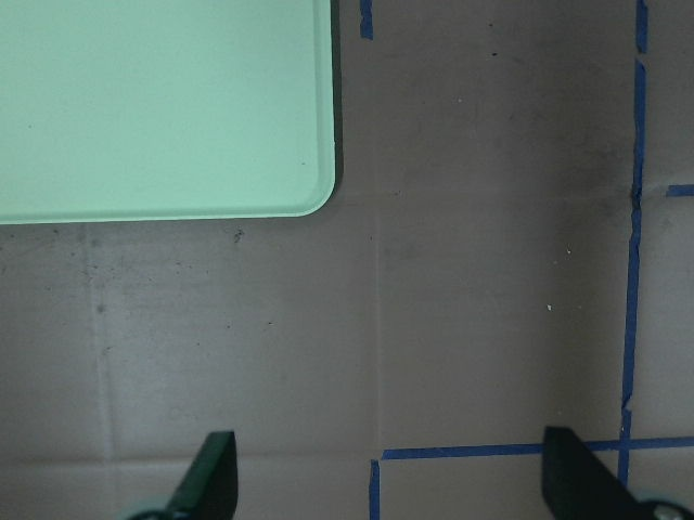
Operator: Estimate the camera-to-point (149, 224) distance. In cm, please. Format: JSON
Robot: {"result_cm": 43.9}
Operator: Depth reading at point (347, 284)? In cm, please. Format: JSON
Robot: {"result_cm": 45.0}
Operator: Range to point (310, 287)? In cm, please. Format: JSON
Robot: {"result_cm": 45.0}
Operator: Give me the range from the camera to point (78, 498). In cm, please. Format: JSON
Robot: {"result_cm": 46.7}
